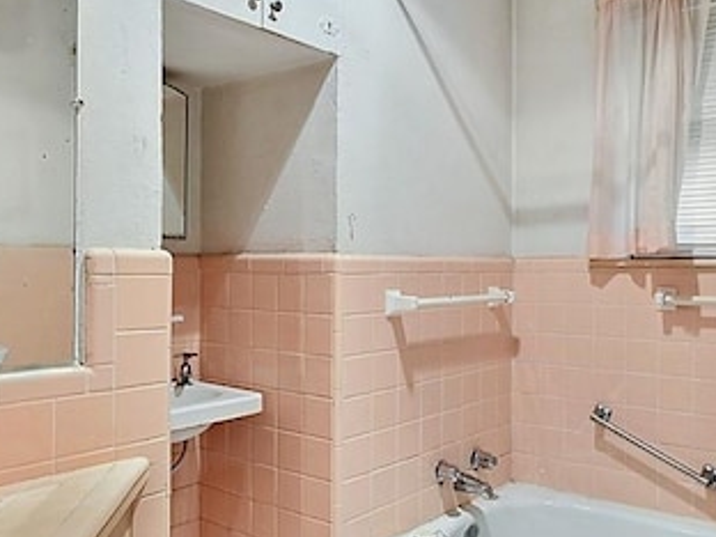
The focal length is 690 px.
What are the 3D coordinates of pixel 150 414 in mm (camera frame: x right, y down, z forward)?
(-459, 332, 1625)

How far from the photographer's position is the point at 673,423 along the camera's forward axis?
2335mm

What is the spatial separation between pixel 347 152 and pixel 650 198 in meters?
1.08

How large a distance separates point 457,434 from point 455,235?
0.73m

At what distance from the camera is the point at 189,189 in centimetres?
253

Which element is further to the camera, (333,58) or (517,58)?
(517,58)

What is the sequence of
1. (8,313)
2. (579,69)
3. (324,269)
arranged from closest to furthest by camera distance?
(8,313) < (324,269) < (579,69)

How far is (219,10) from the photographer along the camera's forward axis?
1877mm

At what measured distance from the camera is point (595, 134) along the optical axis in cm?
253

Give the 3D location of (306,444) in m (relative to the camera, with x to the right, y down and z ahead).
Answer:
(-0.15, 0.54, 2.15)

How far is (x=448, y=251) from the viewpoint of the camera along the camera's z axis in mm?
2498

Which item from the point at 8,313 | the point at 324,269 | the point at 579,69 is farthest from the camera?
the point at 579,69

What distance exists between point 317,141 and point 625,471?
63.7 inches

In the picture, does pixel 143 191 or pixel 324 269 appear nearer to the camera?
pixel 143 191

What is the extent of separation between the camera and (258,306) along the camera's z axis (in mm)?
2330

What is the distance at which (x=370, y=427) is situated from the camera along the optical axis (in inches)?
85.5

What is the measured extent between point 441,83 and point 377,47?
0.33 metres

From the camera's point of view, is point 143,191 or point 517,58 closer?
point 143,191

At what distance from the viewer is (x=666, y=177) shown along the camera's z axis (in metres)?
2.32

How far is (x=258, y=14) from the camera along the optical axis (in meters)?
1.96

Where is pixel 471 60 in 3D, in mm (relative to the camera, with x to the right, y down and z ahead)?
(440, -779, 2618)

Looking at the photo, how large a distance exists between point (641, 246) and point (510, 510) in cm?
108

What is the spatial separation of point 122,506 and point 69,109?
831 mm
